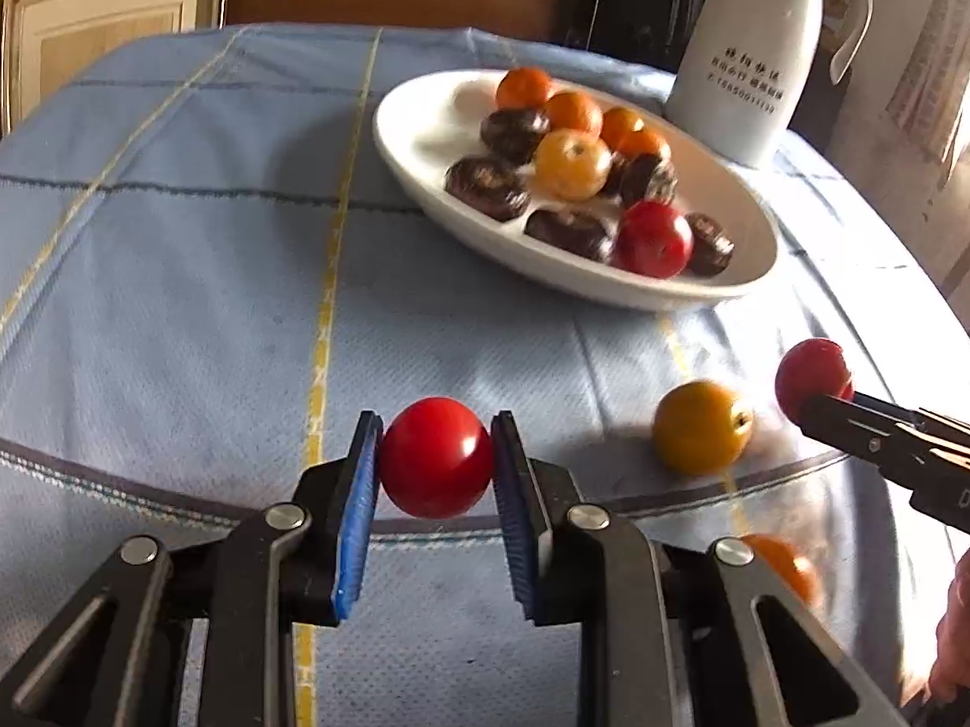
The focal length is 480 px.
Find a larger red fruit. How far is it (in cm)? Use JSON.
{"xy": [434, 458], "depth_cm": 10.6}
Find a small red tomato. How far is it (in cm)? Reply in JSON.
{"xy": [653, 239], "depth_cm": 20.5}
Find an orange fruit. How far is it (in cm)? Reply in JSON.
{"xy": [526, 86], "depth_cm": 31.2}
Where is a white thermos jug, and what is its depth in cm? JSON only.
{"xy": [753, 44], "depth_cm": 34.3}
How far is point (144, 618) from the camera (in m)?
0.050
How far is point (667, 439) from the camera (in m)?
0.155
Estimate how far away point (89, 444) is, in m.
0.133
